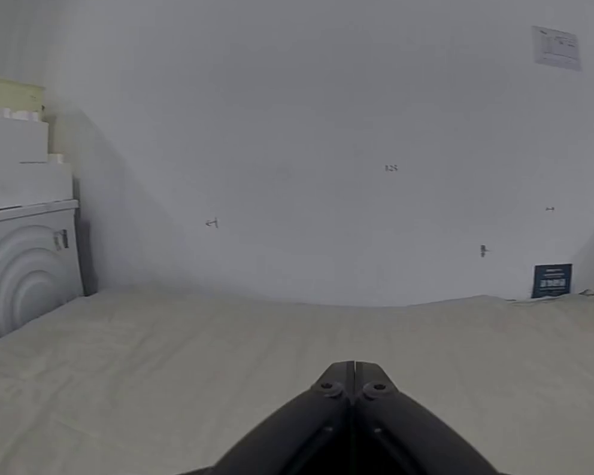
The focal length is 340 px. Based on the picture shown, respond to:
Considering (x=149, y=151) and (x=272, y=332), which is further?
(x=149, y=151)

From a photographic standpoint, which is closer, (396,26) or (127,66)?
(396,26)

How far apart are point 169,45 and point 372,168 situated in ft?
3.115

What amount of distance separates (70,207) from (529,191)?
1.779m

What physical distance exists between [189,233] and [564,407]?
127.1 centimetres

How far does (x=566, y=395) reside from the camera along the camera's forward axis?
1.558ft

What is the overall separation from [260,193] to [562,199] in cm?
113.1

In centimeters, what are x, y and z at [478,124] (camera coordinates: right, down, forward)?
(62.1, -39.6, 101.6)

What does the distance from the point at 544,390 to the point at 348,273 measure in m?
0.762

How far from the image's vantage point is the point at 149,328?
3.016 ft

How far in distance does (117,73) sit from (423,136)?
1283 mm

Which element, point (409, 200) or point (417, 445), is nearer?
point (417, 445)

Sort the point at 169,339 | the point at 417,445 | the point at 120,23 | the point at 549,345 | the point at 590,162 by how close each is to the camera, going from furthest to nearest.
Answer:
the point at 120,23, the point at 590,162, the point at 169,339, the point at 549,345, the point at 417,445

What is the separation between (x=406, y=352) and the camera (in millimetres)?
771

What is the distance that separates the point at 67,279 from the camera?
1.185m

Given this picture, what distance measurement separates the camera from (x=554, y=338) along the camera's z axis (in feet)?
2.298

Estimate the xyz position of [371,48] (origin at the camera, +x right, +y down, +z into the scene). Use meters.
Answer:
(0.242, -0.663, 1.040)

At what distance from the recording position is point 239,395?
24.64 inches

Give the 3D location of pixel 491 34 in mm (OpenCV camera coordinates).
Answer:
(684, -745, 944)

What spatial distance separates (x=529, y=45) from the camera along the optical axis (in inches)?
36.12

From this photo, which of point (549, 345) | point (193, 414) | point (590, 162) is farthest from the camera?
point (590, 162)

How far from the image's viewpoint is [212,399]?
607 mm

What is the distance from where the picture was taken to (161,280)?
4.379ft
